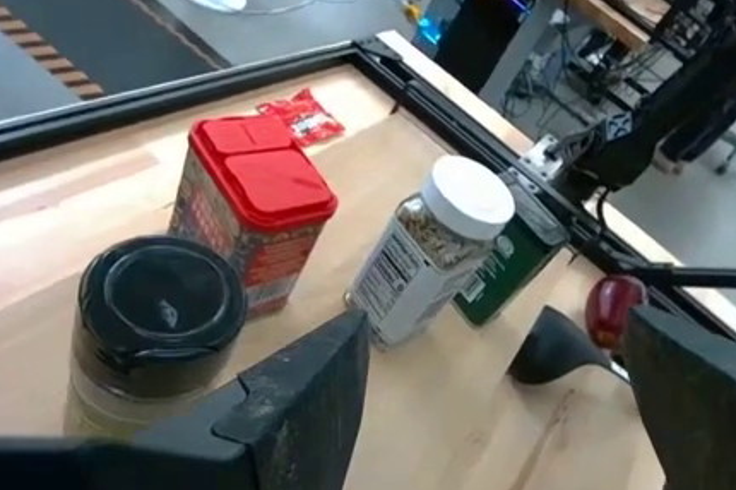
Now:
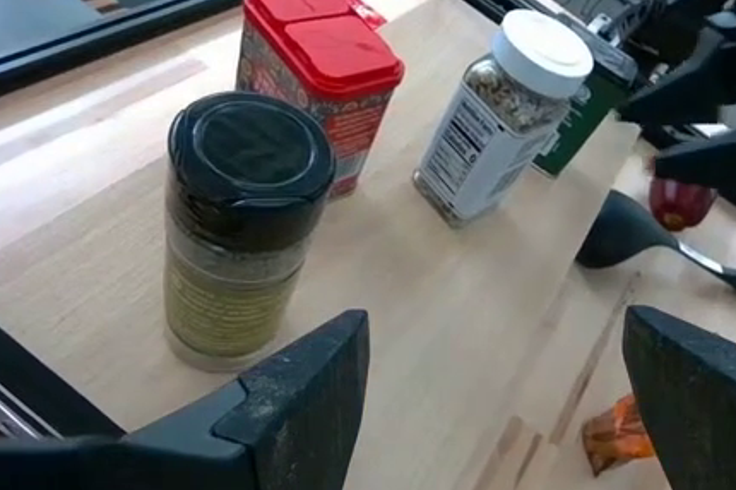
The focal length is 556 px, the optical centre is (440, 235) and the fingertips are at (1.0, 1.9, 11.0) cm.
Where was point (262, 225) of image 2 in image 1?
[164, 372]
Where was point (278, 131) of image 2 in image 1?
[193, 278]
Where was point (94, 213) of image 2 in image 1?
[11, 321]
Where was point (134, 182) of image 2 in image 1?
[58, 289]
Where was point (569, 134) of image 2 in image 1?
[492, 287]
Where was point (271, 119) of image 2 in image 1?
[187, 265]
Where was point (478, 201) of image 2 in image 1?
[405, 326]
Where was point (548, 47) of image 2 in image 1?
[473, 196]
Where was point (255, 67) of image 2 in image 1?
[195, 189]
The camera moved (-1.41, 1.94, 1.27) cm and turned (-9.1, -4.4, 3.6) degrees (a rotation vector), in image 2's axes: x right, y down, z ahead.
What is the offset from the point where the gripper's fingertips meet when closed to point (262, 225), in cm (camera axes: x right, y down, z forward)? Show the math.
Same point in image 1: (164, 372)
Lens distortion: small
Without the rotation = (164, 372) rotated by (9.1, 4.4, -3.6) degrees = (228, 293)
Parallax in y = 293 − 225 = 68 px
Pixels from centre = 293 − 235 = 58 px
Depth = (focal length × move down − pixels from centre × move ahead) ÷ parallax = (556 × 1.94 − 58 × 1.27) ÷ 68 = (1078.64 − 73.66) ÷ 68 = 1004.98 ÷ 68 = 14.8 cm
Right of the camera = (x − centre x) × depth ÷ focal length = (262 − 440) × 14.8 ÷ 556 = -4.7 cm
Down from the camera = (y − centre y) × depth ÷ focal length = (225 − 235) × 14.8 ÷ 556 = -0.3 cm
From the fingertips = (right, down, depth) − fingertips = (-4.7, -0.3, 14.8) − (1.0, 1.9, 11.0) = (-5.7, -2.2, 3.8) cm
Between the fingers? no
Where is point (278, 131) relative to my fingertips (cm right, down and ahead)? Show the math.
Same point in image 1: (193, 278)
Lens distortion: small
Without the rotation = (193, 278) rotated by (9.1, 4.4, -3.6) degrees = (243, 203)
Parallax in y = 203 − 131 = 72 px
Pixels from centre = 203 − 235 = -32 px
Depth = (focal length × move down − pixels from centre × move ahead) ÷ parallax = (556 × 1.94 − (-32) × 1.27) ÷ 72 = (1078.64 − (-40.64)) ÷ 72 = 1119.28 ÷ 72 = 15.5 cm
Right of the camera = (x − centre x) × depth ÷ focal length = (278 − 440) × 15.5 ÷ 556 = -4.5 cm
Down from the camera = (y − centre y) × depth ÷ focal length = (131 − 235) × 15.5 ÷ 556 = -2.9 cm
From the fingertips = (right, down, depth) − fingertips = (-4.5, -2.9, 15.5) − (1.0, 1.9, 11.0) = (-5.5, -4.8, 4.5) cm
Between the fingers? no
